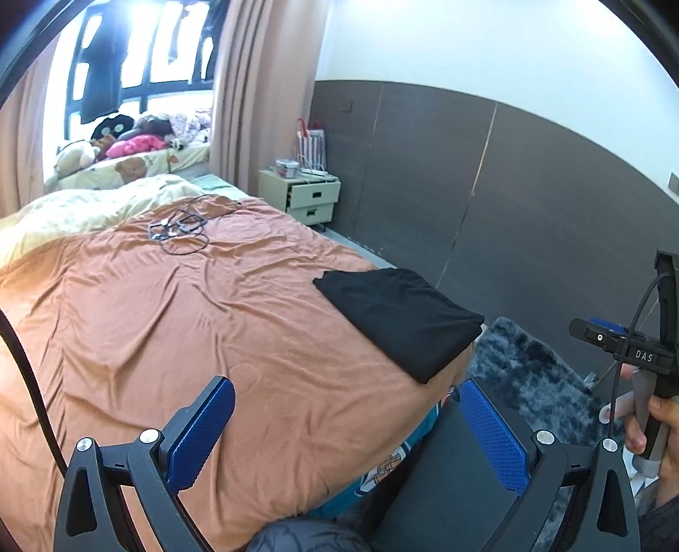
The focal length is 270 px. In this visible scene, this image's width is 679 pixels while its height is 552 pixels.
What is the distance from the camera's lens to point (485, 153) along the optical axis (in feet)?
3.549

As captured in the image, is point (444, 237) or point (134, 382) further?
point (444, 237)

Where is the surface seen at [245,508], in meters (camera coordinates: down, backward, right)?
(0.275, -0.216, -0.116)

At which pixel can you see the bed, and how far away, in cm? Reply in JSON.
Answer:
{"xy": [176, 328], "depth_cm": 45.5}

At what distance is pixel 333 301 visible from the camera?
598mm

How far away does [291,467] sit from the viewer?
11.07 inches

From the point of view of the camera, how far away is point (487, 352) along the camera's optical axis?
3.417 ft

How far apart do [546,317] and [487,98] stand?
3.721 ft

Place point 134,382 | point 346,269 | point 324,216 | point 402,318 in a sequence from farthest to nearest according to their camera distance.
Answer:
point 324,216 → point 346,269 → point 402,318 → point 134,382

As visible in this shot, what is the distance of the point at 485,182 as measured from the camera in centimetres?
113.2

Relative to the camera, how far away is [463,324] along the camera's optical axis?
52.9 centimetres

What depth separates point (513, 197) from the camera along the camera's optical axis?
1.051 meters

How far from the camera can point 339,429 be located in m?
0.341

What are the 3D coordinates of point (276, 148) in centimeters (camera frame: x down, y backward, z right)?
(-89.4, -168.9, -43.4)

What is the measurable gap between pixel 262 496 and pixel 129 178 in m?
1.728

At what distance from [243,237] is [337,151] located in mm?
1213

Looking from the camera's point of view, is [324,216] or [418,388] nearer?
[418,388]

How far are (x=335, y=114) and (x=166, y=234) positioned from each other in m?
1.404
